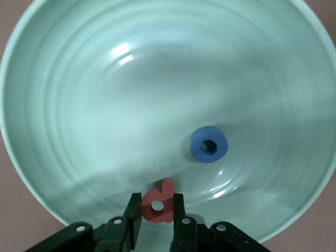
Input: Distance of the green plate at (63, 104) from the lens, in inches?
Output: 5.2 in
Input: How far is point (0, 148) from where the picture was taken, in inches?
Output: 6.2 in
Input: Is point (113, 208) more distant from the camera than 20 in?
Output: No
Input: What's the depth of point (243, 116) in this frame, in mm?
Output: 130 mm
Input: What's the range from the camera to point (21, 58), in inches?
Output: 4.2 in
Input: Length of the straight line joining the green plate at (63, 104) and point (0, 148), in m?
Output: 0.074 m
